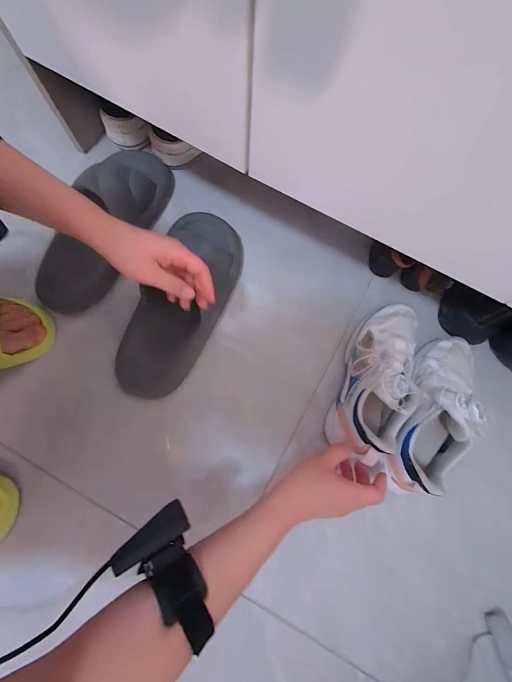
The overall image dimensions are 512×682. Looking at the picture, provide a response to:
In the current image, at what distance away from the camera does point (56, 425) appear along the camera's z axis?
0.417 meters

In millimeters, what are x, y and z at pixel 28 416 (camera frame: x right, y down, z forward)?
(-334, 112, 415)

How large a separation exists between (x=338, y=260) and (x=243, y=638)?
56.8cm

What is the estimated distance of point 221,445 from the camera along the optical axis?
1.422 ft

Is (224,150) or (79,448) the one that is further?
(79,448)

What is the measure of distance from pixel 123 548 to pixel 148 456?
0.163 meters

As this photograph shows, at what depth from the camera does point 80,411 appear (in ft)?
1.385

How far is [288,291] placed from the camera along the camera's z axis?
1.626ft

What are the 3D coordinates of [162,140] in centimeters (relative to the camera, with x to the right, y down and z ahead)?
(-15.6, -33.7, 47.4)

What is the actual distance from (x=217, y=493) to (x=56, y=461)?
23.4 cm

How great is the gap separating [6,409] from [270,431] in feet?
1.276

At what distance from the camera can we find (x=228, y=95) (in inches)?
11.13

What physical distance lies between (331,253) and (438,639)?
22.19 inches

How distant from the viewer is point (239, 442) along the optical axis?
435mm

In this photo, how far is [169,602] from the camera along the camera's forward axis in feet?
0.721

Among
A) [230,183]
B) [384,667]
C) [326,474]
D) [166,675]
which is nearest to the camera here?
[166,675]

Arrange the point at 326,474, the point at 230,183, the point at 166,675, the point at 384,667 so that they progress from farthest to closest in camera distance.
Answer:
the point at 230,183, the point at 384,667, the point at 326,474, the point at 166,675

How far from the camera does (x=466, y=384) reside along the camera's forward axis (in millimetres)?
393

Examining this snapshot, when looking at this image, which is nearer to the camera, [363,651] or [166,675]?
[166,675]

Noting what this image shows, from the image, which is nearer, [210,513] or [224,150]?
[224,150]

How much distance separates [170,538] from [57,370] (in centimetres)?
31.7

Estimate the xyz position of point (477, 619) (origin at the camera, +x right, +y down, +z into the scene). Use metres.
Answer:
(0.291, 0.367, 0.371)

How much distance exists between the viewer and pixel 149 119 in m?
0.352
